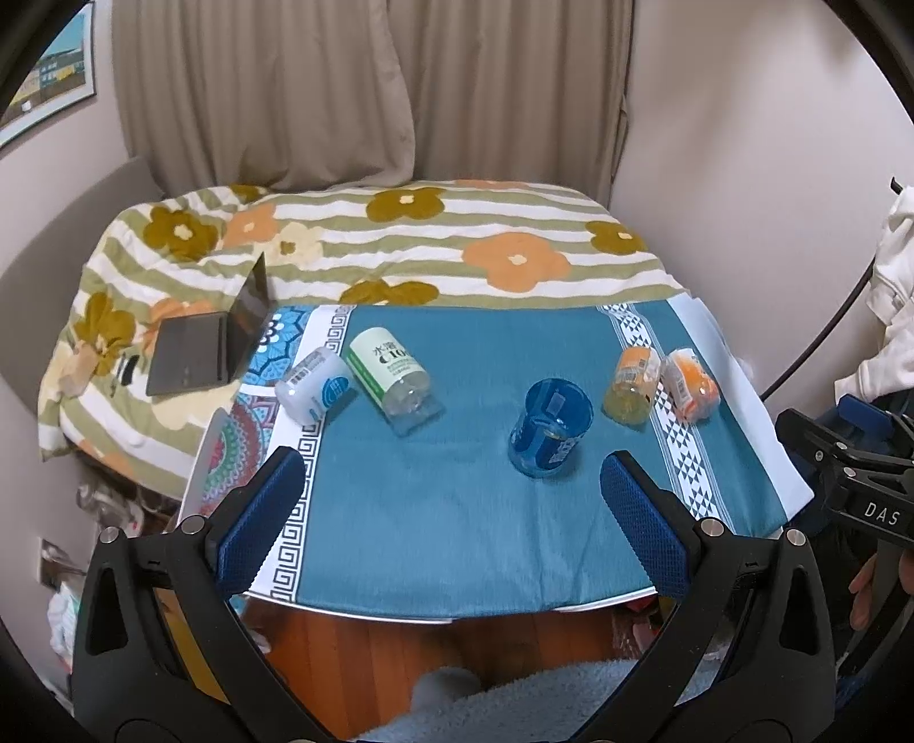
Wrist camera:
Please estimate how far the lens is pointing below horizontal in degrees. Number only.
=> 50
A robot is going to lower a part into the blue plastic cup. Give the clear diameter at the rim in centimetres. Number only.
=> 5.8
